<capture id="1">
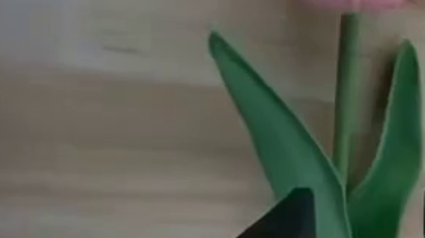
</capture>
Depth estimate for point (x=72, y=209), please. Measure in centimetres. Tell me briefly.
Roughly 15.2 centimetres from the viewpoint.
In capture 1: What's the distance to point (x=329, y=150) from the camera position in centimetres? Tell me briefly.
It's about 13.1 centimetres away.
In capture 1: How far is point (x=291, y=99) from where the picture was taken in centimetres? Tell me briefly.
Somewhere near 12.8 centimetres.
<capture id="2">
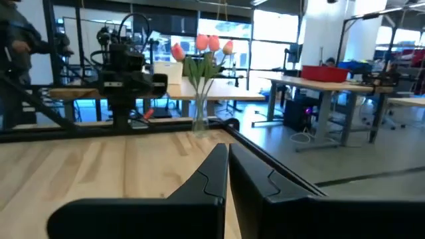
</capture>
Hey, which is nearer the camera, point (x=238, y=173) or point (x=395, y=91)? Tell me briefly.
That's point (x=238, y=173).
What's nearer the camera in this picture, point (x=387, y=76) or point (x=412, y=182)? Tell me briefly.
Point (x=412, y=182) is closer.
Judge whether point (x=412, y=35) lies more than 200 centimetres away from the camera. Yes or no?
Yes
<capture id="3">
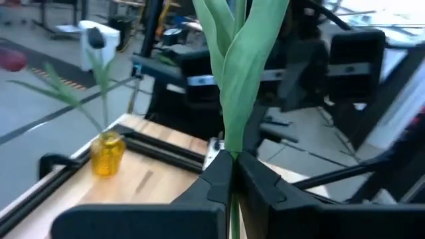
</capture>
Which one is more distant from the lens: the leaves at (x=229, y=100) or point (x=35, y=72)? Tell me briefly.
Point (x=35, y=72) is the more distant one.
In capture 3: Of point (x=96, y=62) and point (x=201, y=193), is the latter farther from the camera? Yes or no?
No
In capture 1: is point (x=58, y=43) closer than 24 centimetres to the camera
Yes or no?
Yes
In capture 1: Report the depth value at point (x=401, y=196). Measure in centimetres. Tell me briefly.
It's about 13.1 centimetres away.
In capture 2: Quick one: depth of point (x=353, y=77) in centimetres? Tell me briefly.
Looks like 326.3 centimetres.
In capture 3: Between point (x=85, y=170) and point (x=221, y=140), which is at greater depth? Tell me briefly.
Point (x=221, y=140) lies farther out.
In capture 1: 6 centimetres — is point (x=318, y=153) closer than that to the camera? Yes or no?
No
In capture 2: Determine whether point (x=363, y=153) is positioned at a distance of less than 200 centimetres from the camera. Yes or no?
No
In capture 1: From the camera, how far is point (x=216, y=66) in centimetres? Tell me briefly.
I'd say 12.7 centimetres.
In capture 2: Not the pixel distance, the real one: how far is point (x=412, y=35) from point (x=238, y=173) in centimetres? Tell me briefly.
My estimate is 492.0 centimetres.
